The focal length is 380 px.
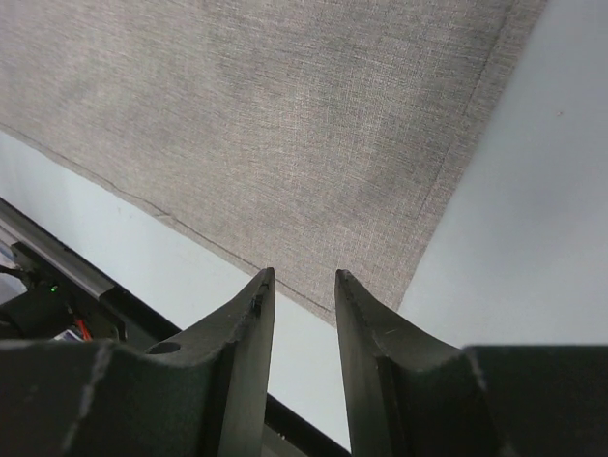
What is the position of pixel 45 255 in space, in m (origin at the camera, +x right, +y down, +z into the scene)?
(-0.299, 0.030, 0.445)

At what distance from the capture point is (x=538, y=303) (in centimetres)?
19.3

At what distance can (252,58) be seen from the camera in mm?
215

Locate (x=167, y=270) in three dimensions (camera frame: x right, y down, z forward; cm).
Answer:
(-12.2, 3.6, 34.3)

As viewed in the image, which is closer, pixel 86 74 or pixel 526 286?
pixel 526 286

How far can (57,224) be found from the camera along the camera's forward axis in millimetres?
415

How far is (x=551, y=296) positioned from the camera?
7.44 inches

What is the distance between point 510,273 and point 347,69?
0.132 m

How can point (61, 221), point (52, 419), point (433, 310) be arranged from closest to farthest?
point (52, 419) → point (433, 310) → point (61, 221)

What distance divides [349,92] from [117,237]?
0.894ft

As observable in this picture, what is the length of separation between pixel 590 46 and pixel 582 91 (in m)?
0.016

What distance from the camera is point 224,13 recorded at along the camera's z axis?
0.213 metres

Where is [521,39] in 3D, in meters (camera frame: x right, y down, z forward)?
(0.088, -0.077, 0.155)

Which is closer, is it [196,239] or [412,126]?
[412,126]

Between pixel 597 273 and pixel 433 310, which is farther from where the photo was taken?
pixel 433 310

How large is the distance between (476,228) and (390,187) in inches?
1.87

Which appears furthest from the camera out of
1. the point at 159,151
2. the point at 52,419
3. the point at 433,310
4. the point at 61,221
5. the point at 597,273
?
the point at 61,221

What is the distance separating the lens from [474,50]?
16.3 centimetres

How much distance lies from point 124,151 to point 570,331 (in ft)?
1.051

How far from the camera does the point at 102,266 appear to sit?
0.402m

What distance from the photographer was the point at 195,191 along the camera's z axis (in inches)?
11.08

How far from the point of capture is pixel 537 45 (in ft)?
0.503

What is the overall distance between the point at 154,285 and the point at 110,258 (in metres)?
0.061
